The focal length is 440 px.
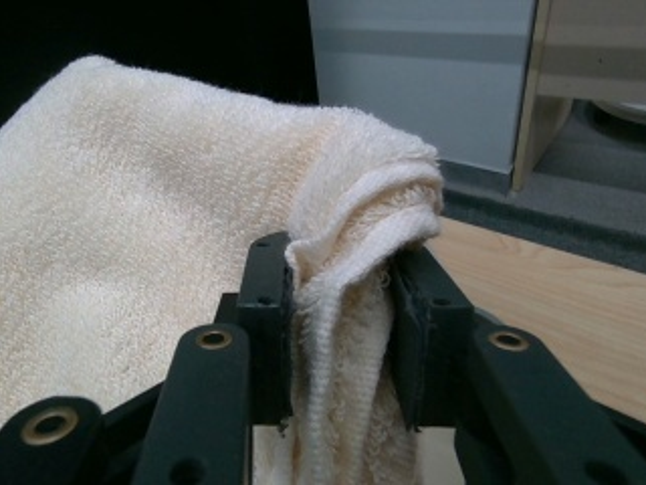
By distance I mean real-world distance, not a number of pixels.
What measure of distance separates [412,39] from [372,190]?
1.333 metres

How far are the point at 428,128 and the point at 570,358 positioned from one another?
1214mm

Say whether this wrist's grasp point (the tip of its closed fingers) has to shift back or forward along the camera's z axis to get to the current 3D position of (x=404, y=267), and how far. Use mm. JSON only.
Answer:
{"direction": "back", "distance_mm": 24}

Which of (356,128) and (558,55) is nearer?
(356,128)

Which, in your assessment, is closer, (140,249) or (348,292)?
(348,292)

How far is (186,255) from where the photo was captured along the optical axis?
0.123m

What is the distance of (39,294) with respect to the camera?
115 mm

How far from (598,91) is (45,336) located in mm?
1366

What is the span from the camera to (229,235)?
120mm

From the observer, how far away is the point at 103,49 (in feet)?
3.101

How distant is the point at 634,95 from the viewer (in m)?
1.121

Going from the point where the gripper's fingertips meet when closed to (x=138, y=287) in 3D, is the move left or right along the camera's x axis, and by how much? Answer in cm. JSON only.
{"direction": "left", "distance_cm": 5.4}

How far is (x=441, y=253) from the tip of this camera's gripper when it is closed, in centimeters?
32.3

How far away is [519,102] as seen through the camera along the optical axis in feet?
4.136

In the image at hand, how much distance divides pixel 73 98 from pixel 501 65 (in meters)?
1.296

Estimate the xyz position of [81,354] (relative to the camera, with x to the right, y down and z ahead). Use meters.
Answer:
(-0.061, 0.029, 0.108)

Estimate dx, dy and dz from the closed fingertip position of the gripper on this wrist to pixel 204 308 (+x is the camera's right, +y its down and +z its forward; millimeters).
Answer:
(-34, 11, 4)

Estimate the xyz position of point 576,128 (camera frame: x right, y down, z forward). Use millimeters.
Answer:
(934, -422, 1673)

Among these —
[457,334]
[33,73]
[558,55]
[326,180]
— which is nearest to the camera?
[457,334]

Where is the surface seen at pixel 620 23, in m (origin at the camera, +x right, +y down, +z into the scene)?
(0.680, -0.502, 1.042)

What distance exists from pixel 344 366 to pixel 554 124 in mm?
1732

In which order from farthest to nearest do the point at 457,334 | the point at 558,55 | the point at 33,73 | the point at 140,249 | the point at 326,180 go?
1. the point at 558,55
2. the point at 33,73
3. the point at 140,249
4. the point at 326,180
5. the point at 457,334

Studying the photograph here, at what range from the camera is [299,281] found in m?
0.091

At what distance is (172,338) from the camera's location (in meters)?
0.112

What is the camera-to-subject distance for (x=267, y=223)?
114 millimetres

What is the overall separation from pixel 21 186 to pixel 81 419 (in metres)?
0.105
